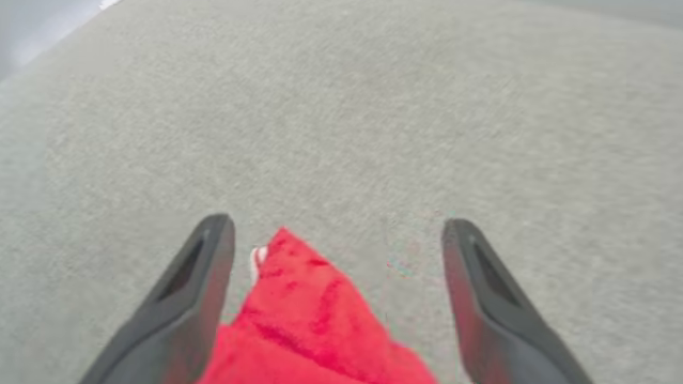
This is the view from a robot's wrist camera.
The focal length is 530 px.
Give the range difference of the surface at (234, 147) relative to the surface at (313, 369).
Options: 0.083 metres | 0.134 metres
Answer:
0.134 metres
Depth comparison between the surface at (393, 87) and the surface at (53, 315): which is farther?
Options: the surface at (53, 315) | the surface at (393, 87)
Answer:
the surface at (393, 87)
Tell me how far into the scene the surface at (252, 232) sits, measured from the camera.
Options: 0.135 metres | 0.067 metres | 0.273 metres | 0.553 metres
Answer:
0.273 metres
Estimate depth: the surface at (554, 167).
Options: 0.432 metres | 0.260 metres | 0.157 metres
Answer:
0.260 metres
How far away does the surface at (576, 83) sit from the point where this was shot?
Options: 0.136 metres | 0.298 metres | 0.655 metres
Answer:
0.298 metres
Report the point-to-point distance between the surface at (313, 369) and the surface at (252, 232).
Options: 0.213 metres | 0.051 metres | 0.104 metres | 0.025 metres
Answer:
0.104 metres
